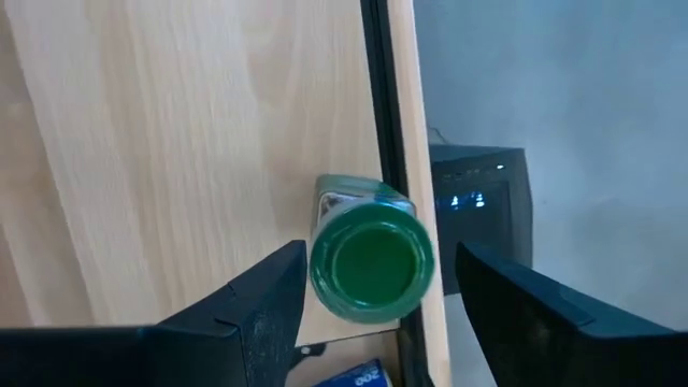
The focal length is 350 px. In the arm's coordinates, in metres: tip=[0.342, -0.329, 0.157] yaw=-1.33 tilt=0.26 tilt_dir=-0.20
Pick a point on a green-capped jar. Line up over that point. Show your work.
Green-capped jar: pixel (370, 261)
Spot straight below the gripper: (379, 246)
Offset right in the image ~ -0.003 m
Offset up in the image ~ -0.005 m
Image right, in the arm's axes = (cos(yaw), sin(yaw)) = (cos(-1.33), sin(-1.33)) = (0.238, -0.971)
Image up, in the arm's axes = (-sin(yaw), cos(yaw)) = (0.971, 0.238)
Move = offset right * image right + offset up * image up = -0.003 * (0.238, -0.971) + (-0.005) * (0.971, 0.238) = (-0.006, 0.002) m
New position = tip + move = (0.342, -0.329) + (-0.006, 0.002) = (0.336, -0.327) m
Length of the move = sqrt((-0.006)**2 + 0.002**2) = 0.006 m
Lined up already (within 0.02 m)? 0.006 < 0.02, so yes
